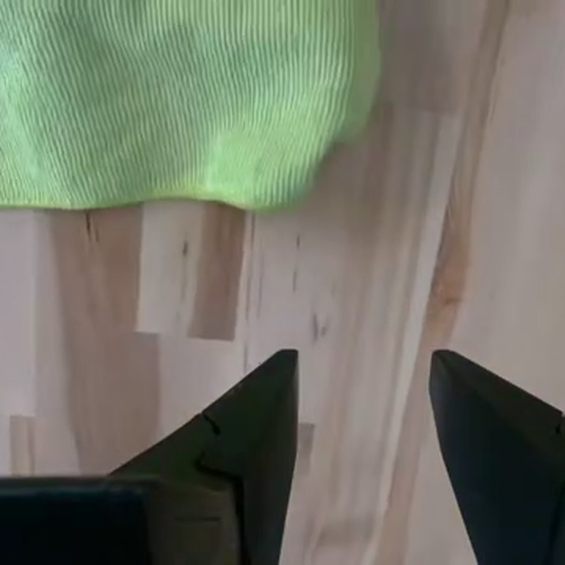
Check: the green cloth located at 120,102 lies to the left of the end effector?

Yes

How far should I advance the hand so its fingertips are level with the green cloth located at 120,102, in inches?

Around 5 inches to go.

